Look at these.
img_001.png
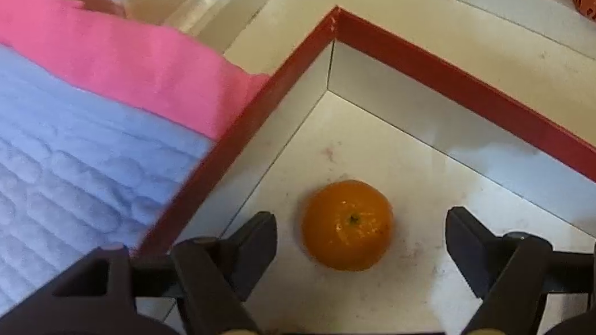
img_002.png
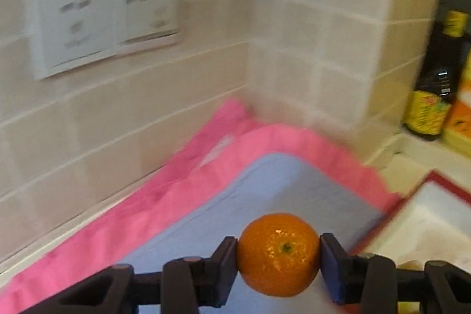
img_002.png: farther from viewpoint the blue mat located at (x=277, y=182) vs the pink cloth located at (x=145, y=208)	the blue mat
